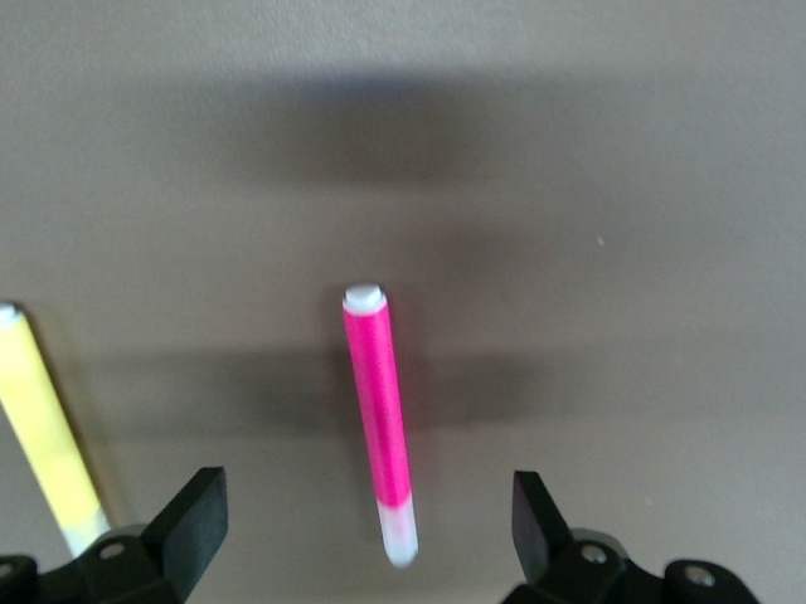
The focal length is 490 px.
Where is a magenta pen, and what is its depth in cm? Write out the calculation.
Location: (379, 417)
Edge pixels: (363, 429), (403, 422)
Span in the image = √((403 − 363)² + (429 − 422)²) = 41 px
Physical span ≈ 1.6 cm
Depth = focal length × physical span / span in the image = 490 × 1.6 / 41 = 19.1 cm
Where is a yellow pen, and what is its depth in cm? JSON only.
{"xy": [44, 436], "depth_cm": 18.6}
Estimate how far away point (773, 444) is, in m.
0.211
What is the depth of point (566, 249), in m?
0.172
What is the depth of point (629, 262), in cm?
17.5
